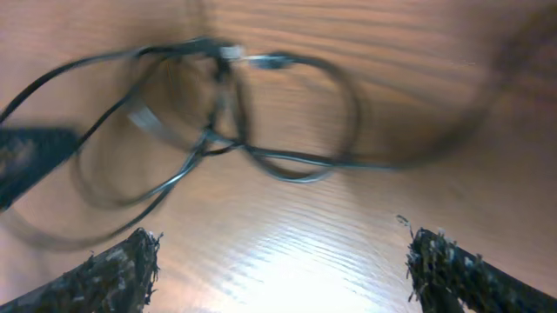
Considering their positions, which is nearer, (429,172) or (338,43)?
(429,172)

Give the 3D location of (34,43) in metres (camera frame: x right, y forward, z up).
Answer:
(-0.325, 0.376, 0.150)

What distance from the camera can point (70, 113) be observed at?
327mm

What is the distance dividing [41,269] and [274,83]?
0.32 meters

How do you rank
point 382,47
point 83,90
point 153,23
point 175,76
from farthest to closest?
point 83,90, point 153,23, point 175,76, point 382,47

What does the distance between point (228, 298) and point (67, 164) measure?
0.24 m

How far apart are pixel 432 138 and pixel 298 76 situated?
4.40 inches

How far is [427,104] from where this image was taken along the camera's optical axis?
0.20 m

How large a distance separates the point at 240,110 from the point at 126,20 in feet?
0.64

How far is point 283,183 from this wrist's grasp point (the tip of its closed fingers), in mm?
129

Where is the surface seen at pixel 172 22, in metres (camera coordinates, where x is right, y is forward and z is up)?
(-0.107, 0.293, 0.139)

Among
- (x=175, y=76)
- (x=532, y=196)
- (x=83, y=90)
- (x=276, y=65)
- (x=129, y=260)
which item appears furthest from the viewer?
(x=83, y=90)

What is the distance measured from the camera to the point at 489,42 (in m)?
0.19

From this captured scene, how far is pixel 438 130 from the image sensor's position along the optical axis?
0.624 ft

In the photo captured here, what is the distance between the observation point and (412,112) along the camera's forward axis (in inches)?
7.79

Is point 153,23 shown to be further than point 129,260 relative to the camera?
Yes

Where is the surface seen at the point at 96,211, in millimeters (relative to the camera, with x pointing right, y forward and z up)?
(-186, 290, -59)

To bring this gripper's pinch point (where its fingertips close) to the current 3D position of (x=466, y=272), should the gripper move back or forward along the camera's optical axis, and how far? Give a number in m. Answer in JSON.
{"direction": "back", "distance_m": 0.026}

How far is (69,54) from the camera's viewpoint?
34.6cm

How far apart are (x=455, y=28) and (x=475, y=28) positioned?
0.039ft

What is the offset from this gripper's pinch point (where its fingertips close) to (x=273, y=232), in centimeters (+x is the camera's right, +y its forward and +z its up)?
(-0.1, 12.5, -2.6)

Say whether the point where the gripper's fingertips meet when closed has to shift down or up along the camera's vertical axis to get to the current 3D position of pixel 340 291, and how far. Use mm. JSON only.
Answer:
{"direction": "down", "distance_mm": 61}

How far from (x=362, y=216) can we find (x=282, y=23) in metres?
0.17

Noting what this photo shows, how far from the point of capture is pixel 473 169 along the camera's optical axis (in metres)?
0.18

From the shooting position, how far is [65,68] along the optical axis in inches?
13.56

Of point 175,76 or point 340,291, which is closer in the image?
point 340,291

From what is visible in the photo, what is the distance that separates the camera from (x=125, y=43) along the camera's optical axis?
0.31m
